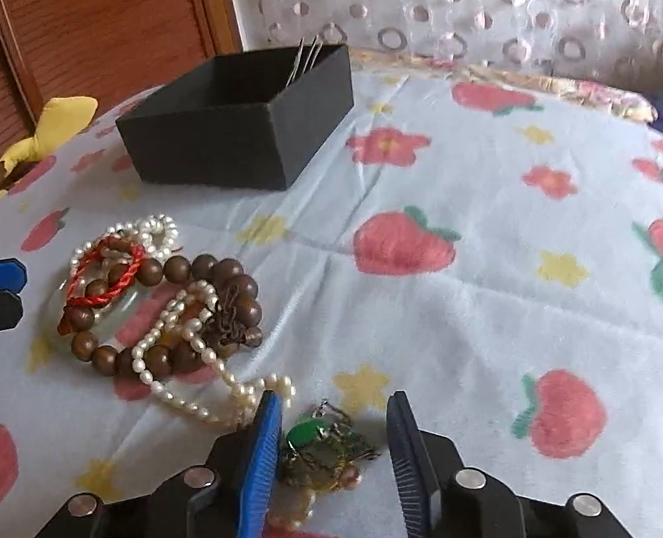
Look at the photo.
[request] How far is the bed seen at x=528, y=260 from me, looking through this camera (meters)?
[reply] 0.167
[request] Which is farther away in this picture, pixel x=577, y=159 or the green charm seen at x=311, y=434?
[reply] pixel x=577, y=159
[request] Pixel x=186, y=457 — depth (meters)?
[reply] 0.123
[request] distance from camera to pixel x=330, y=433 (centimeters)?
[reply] 11.7
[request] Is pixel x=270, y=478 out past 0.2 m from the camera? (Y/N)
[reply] N
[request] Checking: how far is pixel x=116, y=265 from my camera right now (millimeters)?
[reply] 167
